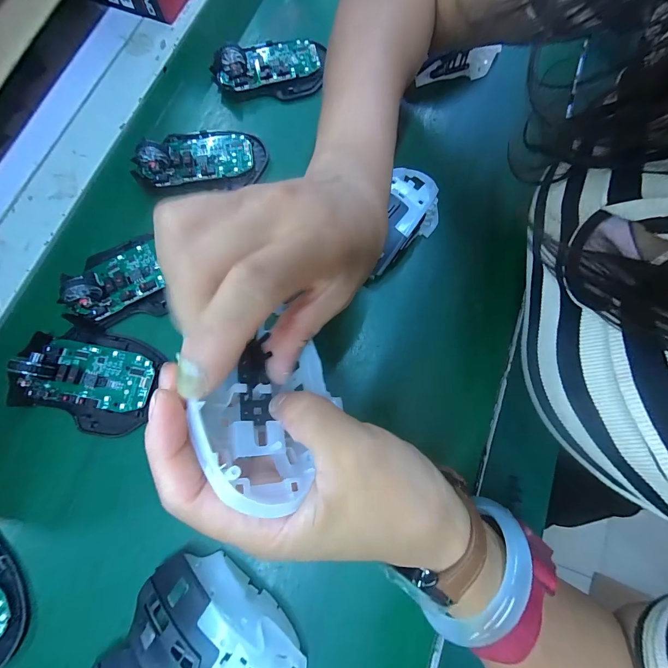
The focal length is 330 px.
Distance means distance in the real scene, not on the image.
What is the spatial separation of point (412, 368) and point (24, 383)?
0.980 ft

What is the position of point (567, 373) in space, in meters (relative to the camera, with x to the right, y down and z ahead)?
(0.137, 0.023, 0.191)

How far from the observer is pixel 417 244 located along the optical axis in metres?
0.290

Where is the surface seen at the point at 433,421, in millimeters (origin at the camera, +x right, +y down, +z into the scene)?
(82, 72, 268)

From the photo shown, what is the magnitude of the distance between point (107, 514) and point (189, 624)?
0.334 feet

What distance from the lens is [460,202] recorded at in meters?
0.302

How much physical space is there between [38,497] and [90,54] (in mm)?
432

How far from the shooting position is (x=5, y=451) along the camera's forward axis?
10.01 inches

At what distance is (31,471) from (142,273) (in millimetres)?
175

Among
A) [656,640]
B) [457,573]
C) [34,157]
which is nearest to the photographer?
[457,573]

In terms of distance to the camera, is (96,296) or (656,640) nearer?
(656,640)

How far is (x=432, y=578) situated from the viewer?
5.40 inches

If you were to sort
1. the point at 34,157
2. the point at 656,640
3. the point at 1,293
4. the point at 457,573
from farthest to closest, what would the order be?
the point at 34,157 → the point at 1,293 → the point at 656,640 → the point at 457,573

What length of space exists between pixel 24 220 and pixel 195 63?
239mm

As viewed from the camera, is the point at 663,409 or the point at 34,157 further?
the point at 34,157

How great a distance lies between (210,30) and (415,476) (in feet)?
1.616

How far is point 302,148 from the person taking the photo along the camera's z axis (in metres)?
0.319

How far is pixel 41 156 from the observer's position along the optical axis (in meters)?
0.311

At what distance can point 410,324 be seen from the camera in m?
0.288

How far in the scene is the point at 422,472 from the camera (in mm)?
134

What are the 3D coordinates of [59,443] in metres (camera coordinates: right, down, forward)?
(-0.221, 0.088, 0.263)

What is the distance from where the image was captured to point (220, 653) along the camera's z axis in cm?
18.9

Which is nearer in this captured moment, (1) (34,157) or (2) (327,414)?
(2) (327,414)
